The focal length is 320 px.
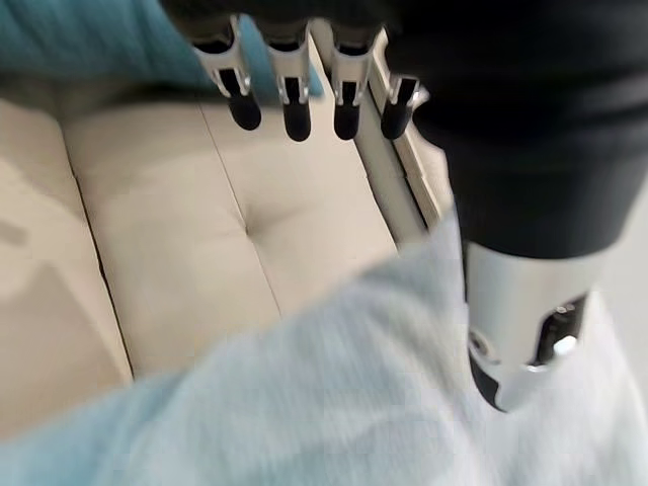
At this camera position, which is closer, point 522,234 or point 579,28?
point 579,28

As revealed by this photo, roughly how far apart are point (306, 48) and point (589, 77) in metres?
0.129

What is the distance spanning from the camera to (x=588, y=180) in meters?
0.049

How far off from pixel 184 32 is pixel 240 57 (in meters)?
0.046

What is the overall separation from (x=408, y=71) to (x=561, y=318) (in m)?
0.061

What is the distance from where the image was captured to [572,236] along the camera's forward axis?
0.184 feet

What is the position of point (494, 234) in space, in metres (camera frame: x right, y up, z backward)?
(0.032, 0.005, -0.063)

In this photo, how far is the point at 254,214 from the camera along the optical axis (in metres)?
0.502

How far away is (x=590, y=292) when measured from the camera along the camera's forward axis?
0.068 m

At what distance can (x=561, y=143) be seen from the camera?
0.151 ft

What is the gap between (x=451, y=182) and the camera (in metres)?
0.064

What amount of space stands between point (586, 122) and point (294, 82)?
0.480 feet

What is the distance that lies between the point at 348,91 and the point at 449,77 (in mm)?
127

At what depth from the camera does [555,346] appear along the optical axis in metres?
0.077

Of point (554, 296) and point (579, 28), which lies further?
point (554, 296)

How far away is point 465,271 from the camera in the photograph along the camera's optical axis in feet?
0.264

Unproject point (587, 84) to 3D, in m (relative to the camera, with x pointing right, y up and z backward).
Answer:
(0.034, 0.023, -0.041)

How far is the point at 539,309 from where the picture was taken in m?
0.070

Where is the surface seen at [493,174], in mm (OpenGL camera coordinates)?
(28, 15, -54)

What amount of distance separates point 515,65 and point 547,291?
0.146ft
